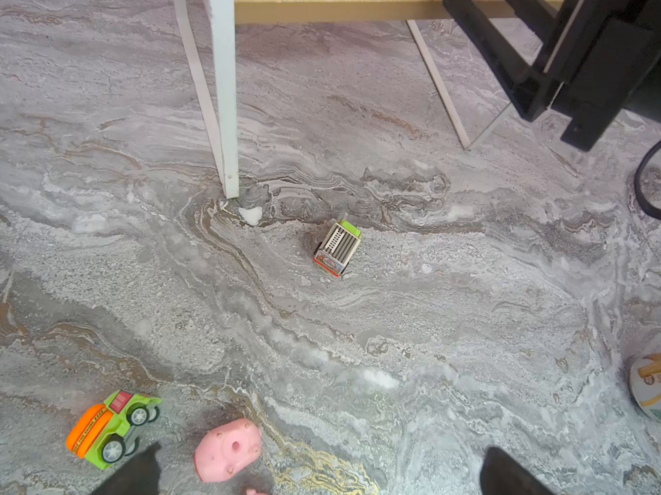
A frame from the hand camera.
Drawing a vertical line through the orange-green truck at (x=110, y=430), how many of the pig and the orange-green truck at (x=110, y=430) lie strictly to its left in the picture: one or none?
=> None.
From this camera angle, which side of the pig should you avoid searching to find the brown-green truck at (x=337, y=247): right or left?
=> Left.
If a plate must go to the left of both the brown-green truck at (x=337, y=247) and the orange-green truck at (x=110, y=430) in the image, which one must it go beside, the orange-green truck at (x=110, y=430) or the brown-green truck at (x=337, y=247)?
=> The orange-green truck.
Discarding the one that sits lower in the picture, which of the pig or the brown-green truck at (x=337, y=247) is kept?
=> The brown-green truck.
